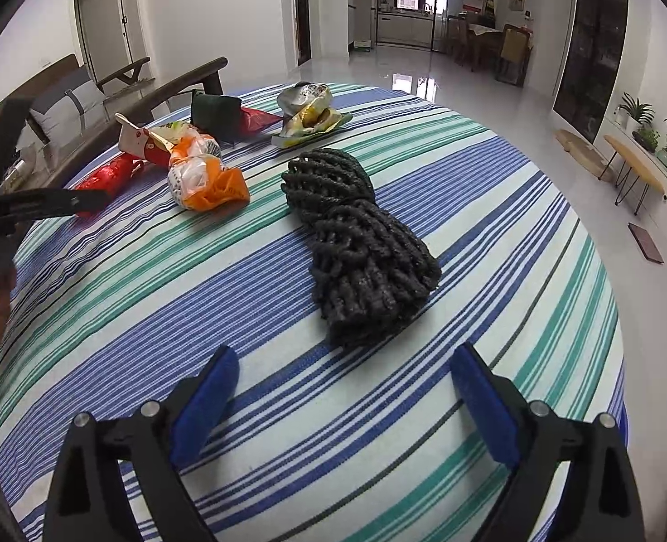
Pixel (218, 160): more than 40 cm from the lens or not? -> No.
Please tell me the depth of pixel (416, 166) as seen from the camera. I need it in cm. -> 21.1 cm.
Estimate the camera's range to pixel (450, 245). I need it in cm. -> 15.4 cm.
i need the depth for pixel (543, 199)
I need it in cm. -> 18.6 cm.
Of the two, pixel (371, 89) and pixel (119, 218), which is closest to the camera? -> Pixel (119, 218).
